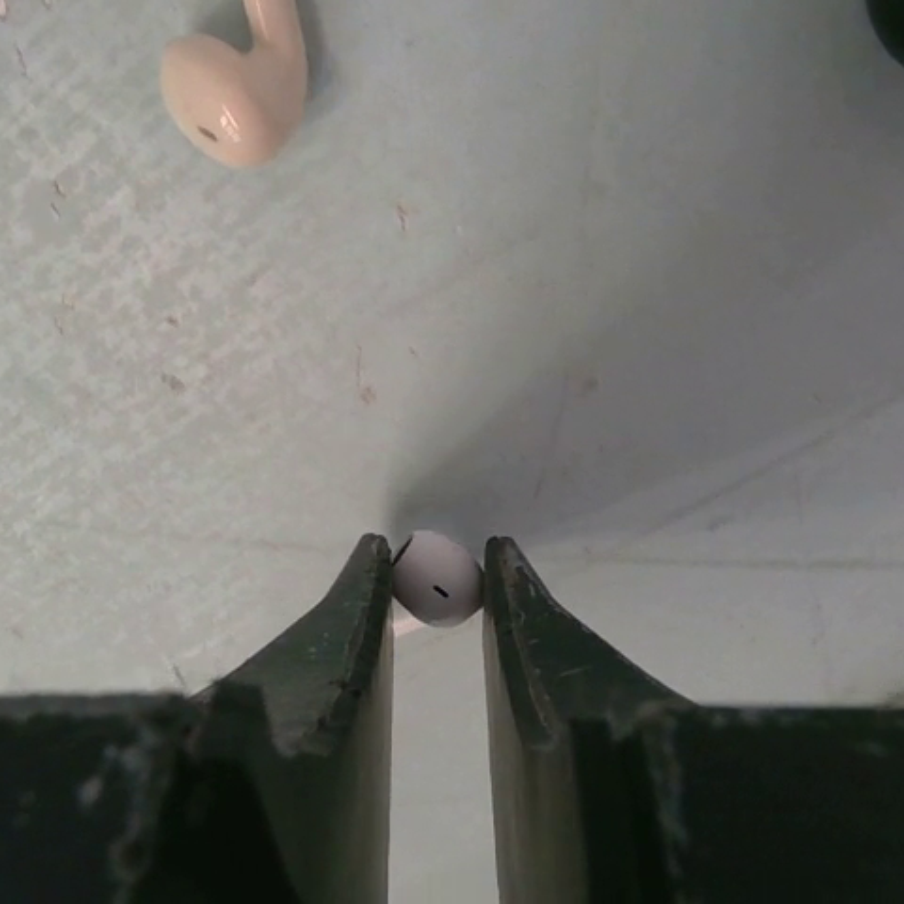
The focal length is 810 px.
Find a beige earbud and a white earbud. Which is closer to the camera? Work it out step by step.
Beige earbud: pixel (234, 93), depth ≈ 10.0 cm
White earbud: pixel (434, 564), depth ≈ 14.4 cm
Depths: 10.0 < 14.4
Closer: beige earbud
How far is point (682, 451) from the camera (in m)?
0.142
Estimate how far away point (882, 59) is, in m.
0.106
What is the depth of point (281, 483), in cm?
14.8
